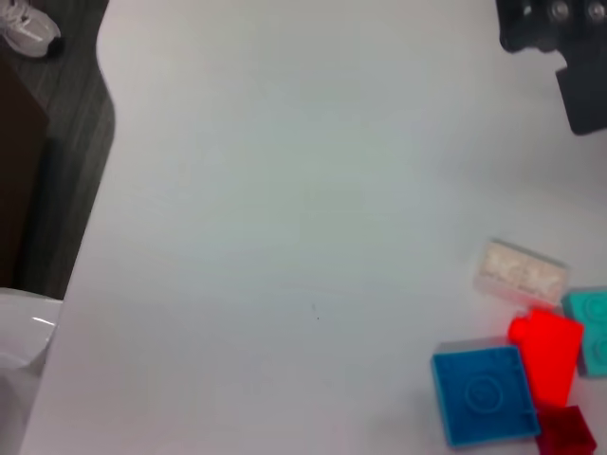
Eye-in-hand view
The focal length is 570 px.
Give me the range from the camera to the spot at pixel x=504, y=338. Report lengths in cm.
22.1 cm

Give me the range from the camera to the spot at pixel x=164, y=307. Report lengths in cm.
23.2 cm

Give me the range from the camera to the spot at pixel x=522, y=315. Report lengths in cm.
22.4 cm

